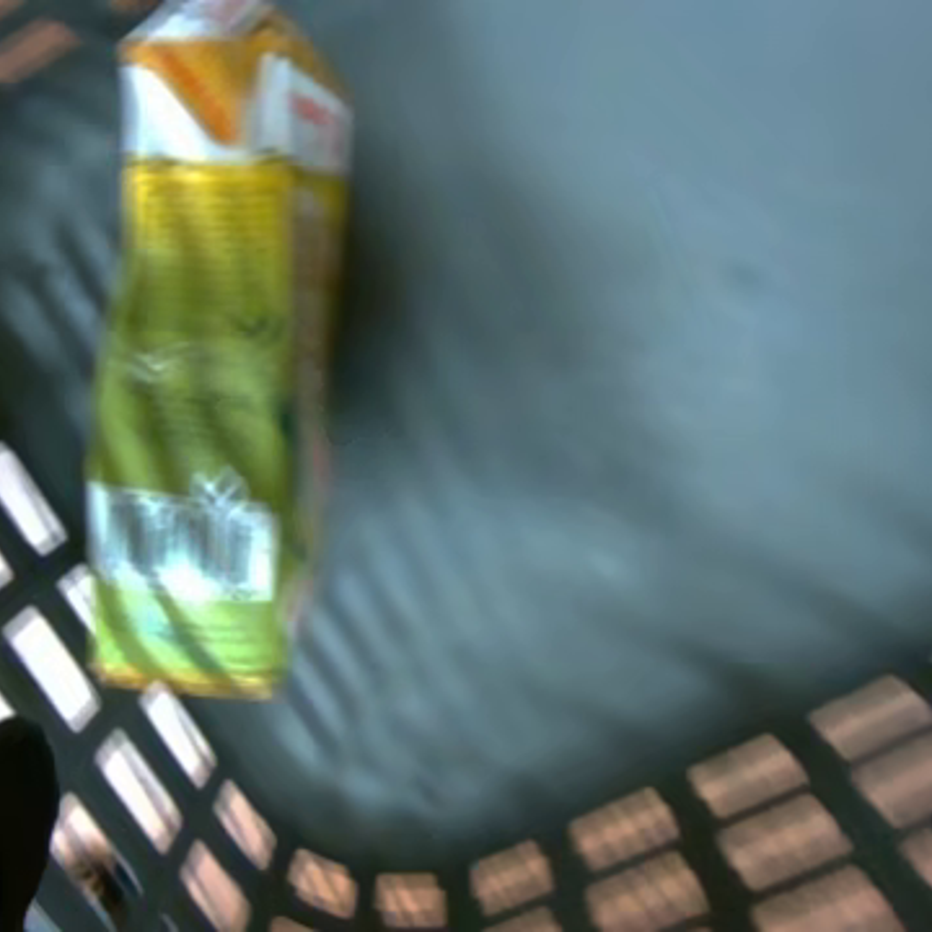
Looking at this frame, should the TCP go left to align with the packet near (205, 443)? Yes
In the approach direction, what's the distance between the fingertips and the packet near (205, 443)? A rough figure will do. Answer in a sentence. Projected onto the approach axis, the distance from the fingertips to the packet near (205, 443) comes to 3 inches.
